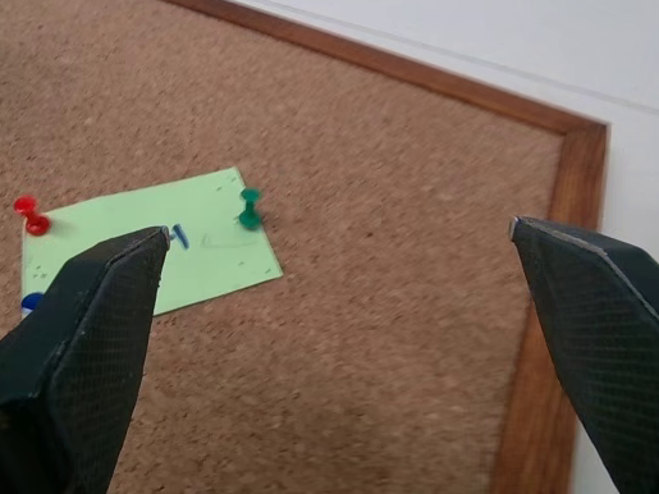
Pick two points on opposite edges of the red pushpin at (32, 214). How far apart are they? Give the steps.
True size ≈ 1.4 cm
Opposite edges: (22, 196), (42, 233)
Size in the image = √((42 - 22)² + (233 - 196)²) = 42 px
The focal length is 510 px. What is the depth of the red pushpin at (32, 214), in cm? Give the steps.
Depth = focal length × true size / size in the image = 510 × 1.4 / 42 = 17.0 cm
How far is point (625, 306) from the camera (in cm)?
6.9
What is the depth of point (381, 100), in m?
0.228
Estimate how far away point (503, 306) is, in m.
0.160
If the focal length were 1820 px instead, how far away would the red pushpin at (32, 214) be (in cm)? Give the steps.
Depth = focal length × true size / size in the image = 1820 × 1.4 / 42 = 60.7 cm
